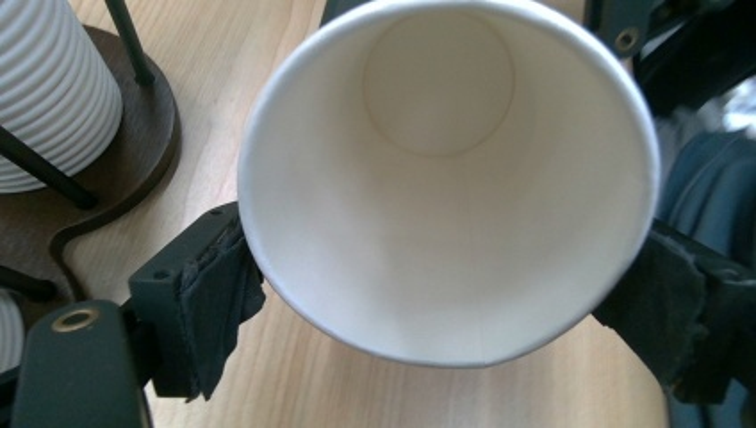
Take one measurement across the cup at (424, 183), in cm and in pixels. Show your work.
True size ~ 6.8 cm
Edge pixels: (239, 183), (657, 183)
Size in the image = 657 - 239 = 418 px
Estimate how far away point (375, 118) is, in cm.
11.2
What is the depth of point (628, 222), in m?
0.066
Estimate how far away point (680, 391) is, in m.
0.066
